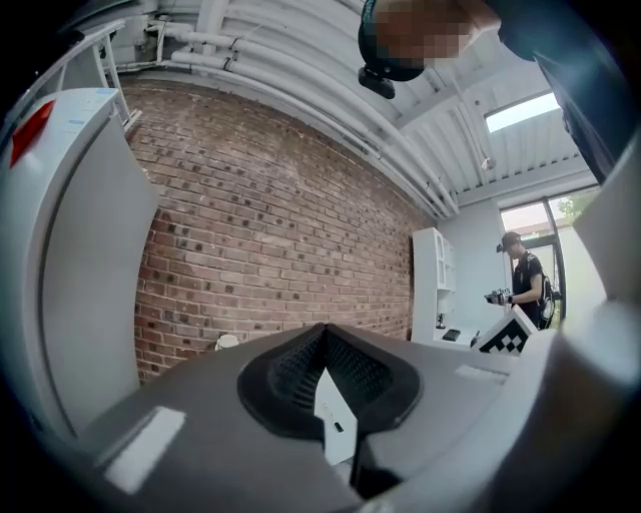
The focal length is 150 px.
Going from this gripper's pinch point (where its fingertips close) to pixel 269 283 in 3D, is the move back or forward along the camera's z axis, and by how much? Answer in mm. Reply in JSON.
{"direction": "forward", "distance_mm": 640}

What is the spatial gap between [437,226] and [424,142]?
1530mm

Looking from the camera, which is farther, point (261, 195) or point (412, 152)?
point (412, 152)

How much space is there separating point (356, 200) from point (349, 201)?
0.08 meters

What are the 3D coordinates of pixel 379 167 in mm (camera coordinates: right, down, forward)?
(613, -922, 1453)

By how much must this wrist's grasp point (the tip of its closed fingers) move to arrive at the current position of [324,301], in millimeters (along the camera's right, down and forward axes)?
(4, 241, 796)

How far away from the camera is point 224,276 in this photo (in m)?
0.64

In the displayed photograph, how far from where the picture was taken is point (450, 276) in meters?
1.63

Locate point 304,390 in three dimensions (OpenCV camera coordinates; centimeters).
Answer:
(-1.1, 8.7, 7.7)

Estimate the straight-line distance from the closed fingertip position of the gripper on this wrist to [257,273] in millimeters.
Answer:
700

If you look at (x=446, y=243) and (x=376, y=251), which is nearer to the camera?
(x=376, y=251)

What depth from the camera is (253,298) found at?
697 millimetres

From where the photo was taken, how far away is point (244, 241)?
71.0cm

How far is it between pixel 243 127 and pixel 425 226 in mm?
2371

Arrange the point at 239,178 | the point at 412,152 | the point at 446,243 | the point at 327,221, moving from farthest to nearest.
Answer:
the point at 446,243, the point at 412,152, the point at 327,221, the point at 239,178

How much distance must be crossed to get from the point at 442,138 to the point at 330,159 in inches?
54.76

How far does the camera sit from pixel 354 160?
1271 mm

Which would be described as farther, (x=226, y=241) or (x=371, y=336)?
(x=226, y=241)

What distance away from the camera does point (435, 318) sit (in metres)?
1.16

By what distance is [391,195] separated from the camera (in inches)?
59.93

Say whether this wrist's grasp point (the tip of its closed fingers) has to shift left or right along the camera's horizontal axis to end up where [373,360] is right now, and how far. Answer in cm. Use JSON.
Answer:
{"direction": "right", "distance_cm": 1.7}

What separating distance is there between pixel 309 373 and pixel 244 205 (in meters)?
0.82

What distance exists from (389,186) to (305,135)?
1.04 metres

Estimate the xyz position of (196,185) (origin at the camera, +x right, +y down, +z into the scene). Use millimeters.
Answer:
(-632, -341, 600)

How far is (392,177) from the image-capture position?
1.57m

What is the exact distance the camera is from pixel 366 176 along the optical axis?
1.33m

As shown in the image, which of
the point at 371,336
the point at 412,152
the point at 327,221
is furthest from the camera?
the point at 412,152
